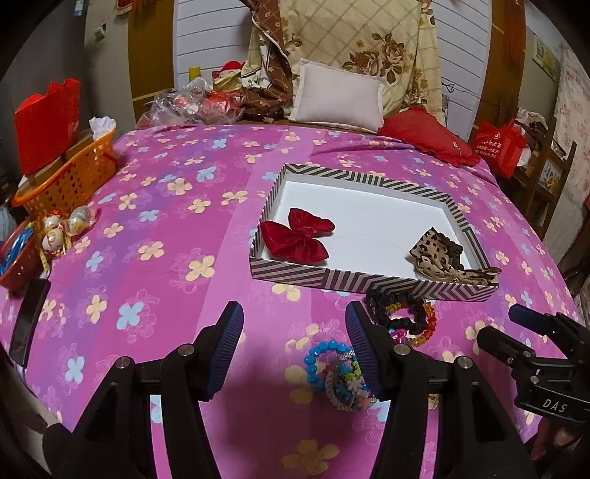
Estimate the distance between the camera and the spot at 367,244. (in centimetres) Tell me briefly.
Answer:
Maybe 29.5cm.
How far apart are the spot at 262,67 and the spot at 310,56 in real space, point to point (centimetres)? Tell me briefly.
Answer:
Somewhere around 23.8cm.
Determine the distance from the spot at 386,396 to the spot at 433,322. (in centimetres) Tell me briefly.
Answer:
19.7cm or so.
what's the real distance the spot at 367,244 to the spot at 282,66
(in centimetres) Tell me briefly.
Answer:
The distance is about 91.8cm.
Please identify which of the spot at 433,322 and the spot at 386,396 is nearest the camera. Tell me briefly.
Answer:
That would be the spot at 386,396.
Would the spot at 310,56 be more than 200cm from the camera in this shot?
Answer:
Nope
